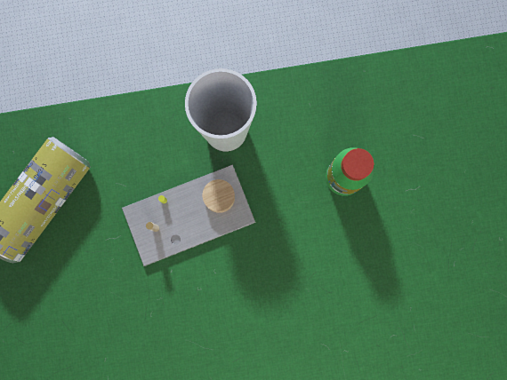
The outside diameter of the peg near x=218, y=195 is 3.5 cm.
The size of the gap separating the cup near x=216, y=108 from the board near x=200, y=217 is 1.6 cm.
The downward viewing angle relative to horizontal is 83°.
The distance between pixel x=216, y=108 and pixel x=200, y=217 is 12.0 cm.
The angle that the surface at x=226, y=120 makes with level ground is 0°.
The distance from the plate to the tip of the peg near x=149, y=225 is 3.9 cm.
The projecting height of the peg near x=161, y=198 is 1.8 cm.
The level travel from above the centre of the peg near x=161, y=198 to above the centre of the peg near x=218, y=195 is 6.1 cm.
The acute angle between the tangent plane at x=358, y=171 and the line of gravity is 90°.
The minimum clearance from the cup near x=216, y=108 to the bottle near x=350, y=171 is 9.3 cm.
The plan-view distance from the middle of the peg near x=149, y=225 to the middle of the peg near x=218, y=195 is 7.8 cm.
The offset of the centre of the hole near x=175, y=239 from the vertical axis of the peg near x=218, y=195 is 6.7 cm.
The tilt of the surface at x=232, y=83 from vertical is 5°.
